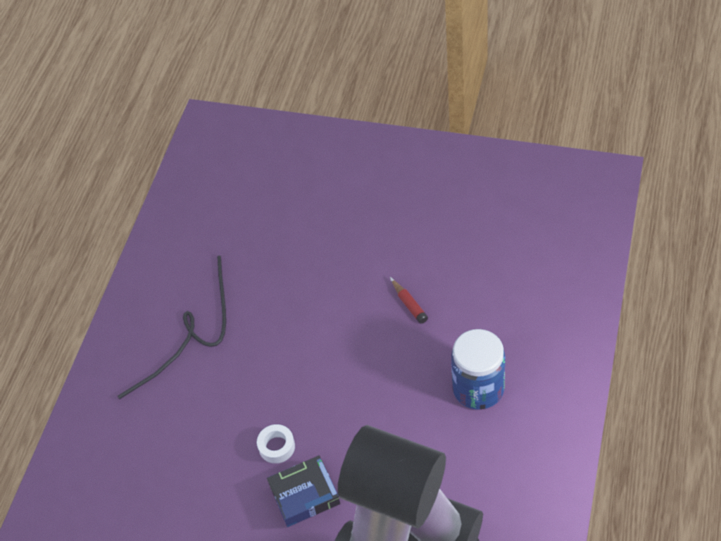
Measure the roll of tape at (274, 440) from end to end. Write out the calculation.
Real size ≈ 5.5 cm
Edge pixels: (270, 426), (282, 462)
Size in pixels = √((282 − 270)² + (462 − 426)²) = 38 px
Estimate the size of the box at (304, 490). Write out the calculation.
Real size ≈ 7.9 cm
Edge pixels: (277, 502), (330, 479)
Size in pixels = √((330 − 277)² + (502 − 479)²) = 58 px
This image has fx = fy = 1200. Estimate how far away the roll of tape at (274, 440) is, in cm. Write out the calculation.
Distance from the camera = focal length × real size ÷ size in pixels = 1200 × 5.5 ÷ 38 = 173.7 cm
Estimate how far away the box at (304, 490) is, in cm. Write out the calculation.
Distance from the camera = focal length × real size ÷ size in pixels = 1200 × 7.9 ÷ 58 = 163.4 cm
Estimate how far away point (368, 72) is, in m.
3.366
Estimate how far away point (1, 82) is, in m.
3.469
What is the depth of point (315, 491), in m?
1.644
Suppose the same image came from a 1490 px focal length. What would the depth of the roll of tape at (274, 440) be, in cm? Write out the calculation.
Distance from the camera = focal length × real size ÷ size in pixels = 1490 × 5.5 ÷ 38 = 215.7 cm
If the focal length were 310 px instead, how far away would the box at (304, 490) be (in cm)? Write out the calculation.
Distance from the camera = focal length × real size ÷ size in pixels = 310 × 7.9 ÷ 58 = 42.2 cm
